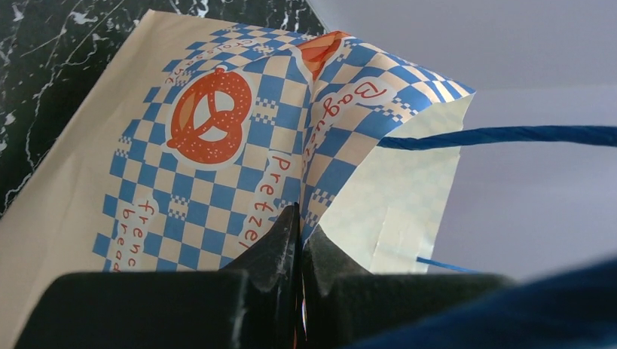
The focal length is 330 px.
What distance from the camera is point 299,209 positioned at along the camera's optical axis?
0.465 ft

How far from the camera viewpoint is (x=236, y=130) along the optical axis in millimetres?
183

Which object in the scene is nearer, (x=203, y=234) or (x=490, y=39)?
(x=203, y=234)

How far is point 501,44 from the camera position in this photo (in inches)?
26.04

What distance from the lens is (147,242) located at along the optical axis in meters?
0.19

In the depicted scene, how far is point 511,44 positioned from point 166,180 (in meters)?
0.73

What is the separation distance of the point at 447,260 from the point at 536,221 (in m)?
0.19

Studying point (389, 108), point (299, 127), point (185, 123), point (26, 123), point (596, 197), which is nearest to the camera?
point (389, 108)

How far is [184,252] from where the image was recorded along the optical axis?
180 millimetres

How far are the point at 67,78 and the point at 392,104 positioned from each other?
298 mm

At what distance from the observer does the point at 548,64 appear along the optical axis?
0.68m

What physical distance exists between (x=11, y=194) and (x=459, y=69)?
824 millimetres

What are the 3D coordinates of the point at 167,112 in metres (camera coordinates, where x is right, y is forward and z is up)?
(-0.089, 0.204, 0.039)

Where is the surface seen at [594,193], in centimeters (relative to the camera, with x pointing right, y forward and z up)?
(55.6, 63.5, -3.7)

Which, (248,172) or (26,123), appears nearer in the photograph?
(248,172)

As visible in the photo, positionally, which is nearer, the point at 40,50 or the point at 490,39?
the point at 40,50

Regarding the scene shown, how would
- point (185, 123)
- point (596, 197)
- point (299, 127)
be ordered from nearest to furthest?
point (299, 127), point (185, 123), point (596, 197)

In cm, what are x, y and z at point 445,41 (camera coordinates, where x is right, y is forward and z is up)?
(28.8, 68.5, 27.9)

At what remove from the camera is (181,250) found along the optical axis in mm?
181

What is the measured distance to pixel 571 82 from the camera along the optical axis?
0.72m

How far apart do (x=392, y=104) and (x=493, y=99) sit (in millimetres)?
786

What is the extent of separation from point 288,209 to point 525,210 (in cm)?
70.9

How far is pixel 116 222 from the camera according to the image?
0.20 meters
